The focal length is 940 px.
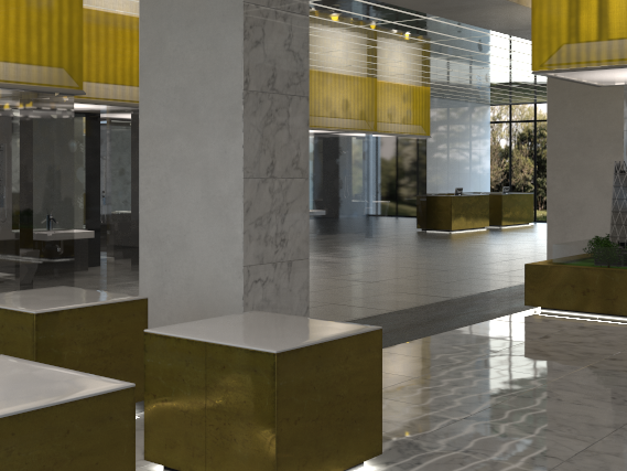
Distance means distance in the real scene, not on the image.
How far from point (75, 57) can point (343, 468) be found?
11.2 m

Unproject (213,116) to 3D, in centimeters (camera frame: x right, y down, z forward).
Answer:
(-116, -138, 1094)

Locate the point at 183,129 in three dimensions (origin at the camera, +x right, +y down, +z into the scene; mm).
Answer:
(-1541, -1263, 11183)

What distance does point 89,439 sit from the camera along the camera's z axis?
5323mm

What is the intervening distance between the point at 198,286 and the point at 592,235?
13.8 meters

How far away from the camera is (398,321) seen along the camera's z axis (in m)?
16.2

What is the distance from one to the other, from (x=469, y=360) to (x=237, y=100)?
4793mm

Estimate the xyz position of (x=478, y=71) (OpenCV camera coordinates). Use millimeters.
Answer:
(5482, -5633, 33721)

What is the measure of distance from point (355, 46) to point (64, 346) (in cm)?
1931

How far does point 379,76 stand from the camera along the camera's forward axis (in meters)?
35.0

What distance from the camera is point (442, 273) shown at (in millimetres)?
24143

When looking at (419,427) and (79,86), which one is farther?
(79,86)

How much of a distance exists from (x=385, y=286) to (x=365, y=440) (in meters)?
13.1

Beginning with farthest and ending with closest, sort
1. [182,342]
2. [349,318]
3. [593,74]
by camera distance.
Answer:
1. [593,74]
2. [349,318]
3. [182,342]

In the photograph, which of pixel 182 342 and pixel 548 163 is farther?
pixel 548 163

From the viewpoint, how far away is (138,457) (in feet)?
26.3

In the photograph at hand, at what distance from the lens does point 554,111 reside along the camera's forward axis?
23040 millimetres

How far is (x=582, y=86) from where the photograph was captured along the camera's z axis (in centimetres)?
2270

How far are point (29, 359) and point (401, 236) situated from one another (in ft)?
97.6

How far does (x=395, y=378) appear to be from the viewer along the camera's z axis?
1167 cm

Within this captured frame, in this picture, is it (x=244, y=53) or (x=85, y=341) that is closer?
(x=85, y=341)

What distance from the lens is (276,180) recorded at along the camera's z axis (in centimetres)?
1130

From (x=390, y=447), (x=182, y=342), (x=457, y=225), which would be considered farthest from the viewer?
(x=457, y=225)
